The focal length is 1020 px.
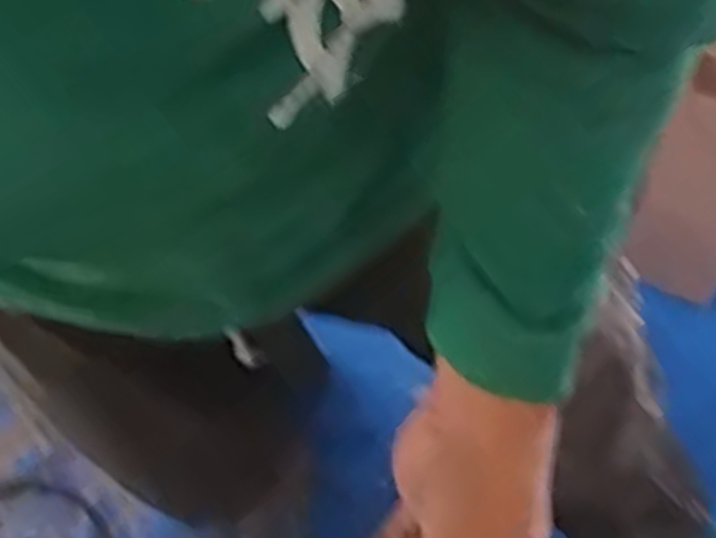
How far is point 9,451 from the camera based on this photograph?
57.56 inches

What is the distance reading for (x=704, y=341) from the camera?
1.276 metres

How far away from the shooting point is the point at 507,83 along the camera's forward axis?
40.8 cm

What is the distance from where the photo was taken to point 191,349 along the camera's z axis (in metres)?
0.754

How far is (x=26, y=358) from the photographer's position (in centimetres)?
67.7

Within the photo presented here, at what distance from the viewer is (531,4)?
1.231ft

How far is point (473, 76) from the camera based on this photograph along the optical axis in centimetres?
41.8

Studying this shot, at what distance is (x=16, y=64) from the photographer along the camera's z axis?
27.0 cm
